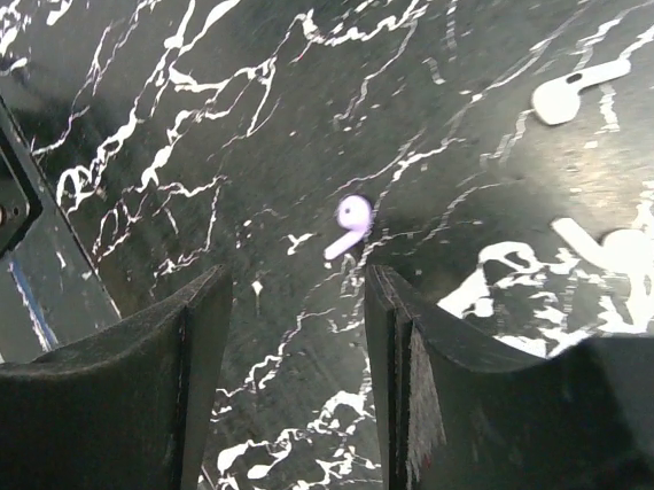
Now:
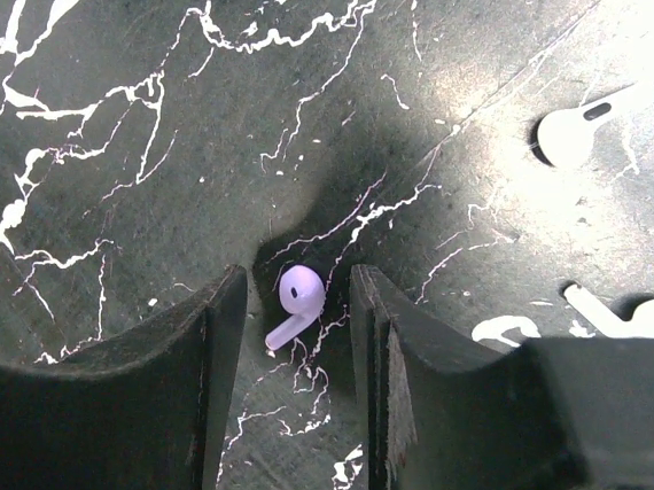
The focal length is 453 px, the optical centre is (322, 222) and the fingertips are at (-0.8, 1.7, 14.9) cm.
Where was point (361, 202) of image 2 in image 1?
[404, 151]
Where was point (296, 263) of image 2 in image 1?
[352, 194]
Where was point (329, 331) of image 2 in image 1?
[373, 249]
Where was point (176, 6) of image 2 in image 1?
[288, 14]
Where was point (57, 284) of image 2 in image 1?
[184, 207]
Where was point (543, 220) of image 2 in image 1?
[539, 167]
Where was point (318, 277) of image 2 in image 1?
[367, 204]
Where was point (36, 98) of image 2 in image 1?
[189, 76]
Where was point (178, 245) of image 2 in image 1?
[270, 180]
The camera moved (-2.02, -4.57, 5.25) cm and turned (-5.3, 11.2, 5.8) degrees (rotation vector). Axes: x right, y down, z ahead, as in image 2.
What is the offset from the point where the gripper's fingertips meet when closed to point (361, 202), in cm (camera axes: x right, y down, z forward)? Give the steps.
Match in image 1: (404, 151)
Lens distortion: small
With the camera's turn undone = (404, 151) rotated by (5.3, -11.2, -5.8) degrees = (306, 105)
Disparity in y = 105 - 202 = -97 px
Pixels from centre = 105 - 222 = -117 px
Depth = (focal length * move down - pixels from centre * move ahead) / disparity = (453 * (-4.57) - (-117) * 5.25) / (-97) = (-2070.21 - (-614.25)) / (-97) = -1455.96 / (-97) = 15.0 cm
Right of the camera = (x - centre x) * depth / focal length = (361 - 322) * 15.0 / 453 = 1.3 cm
Down from the camera = (y - centre y) * depth / focal length = (202 - 222) * 15.0 / 453 = -0.7 cm
Offset = (right, down, depth) - fingertips = (1.3, -0.7, 15.0) - (-0.8, 1.7, 14.9) = (2.1, -2.4, 0.1) cm
If I closed now, would that point be between the fingertips? no
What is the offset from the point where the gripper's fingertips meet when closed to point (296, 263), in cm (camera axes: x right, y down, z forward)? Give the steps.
Match in image 1: (352, 194)
Lens distortion: small
With the camera's turn undone = (352, 194) rotated by (5.3, -11.2, -5.8) degrees = (258, 153)
Disparity in y = 153 - 263 = -110 px
Pixels from centre = 153 - 222 = -69 px
Depth = (focal length * move down - pixels from centre * move ahead) / disparity = (453 * (-4.57) - (-69) * 5.25) / (-110) = (-2070.21 - (-362.25)) / (-110) = -1707.96 / (-110) = 15.5 cm
Right of the camera = (x - centre x) * depth / focal length = (296 - 322) * 15.5 / 453 = -0.9 cm
Down from the camera = (y - centre y) * depth / focal length = (263 - 222) * 15.5 / 453 = 1.4 cm
Offset = (right, down, depth) - fingertips = (-0.9, 1.4, 15.5) - (-0.8, 1.7, 14.9) = (-0.1, -0.3, 0.6) cm
If I closed now, would that point be between the fingertips? maybe
